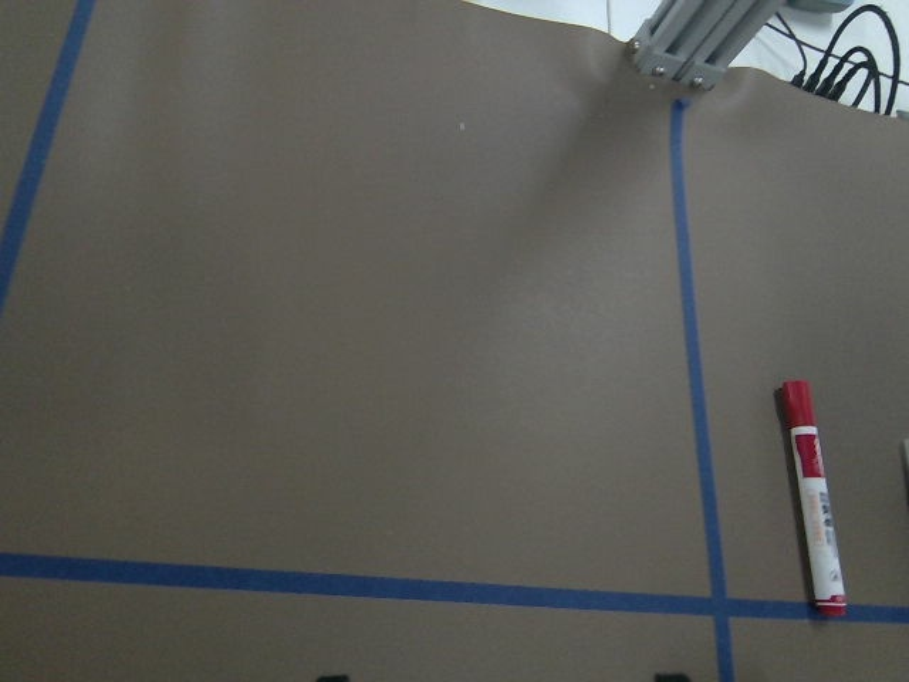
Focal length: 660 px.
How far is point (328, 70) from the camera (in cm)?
40.9
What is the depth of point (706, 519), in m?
0.40
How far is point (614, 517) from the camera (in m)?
0.38
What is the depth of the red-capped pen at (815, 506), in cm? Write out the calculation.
True size ≈ 14.4 cm
Endpoints: (795, 381), (833, 616)
Size in pixels = √((833 - 795)² + (616 - 381)²) = 238 px
Depth = focal length · true size / size in pixels = 660 · 14.4 / 238 = 39.9 cm
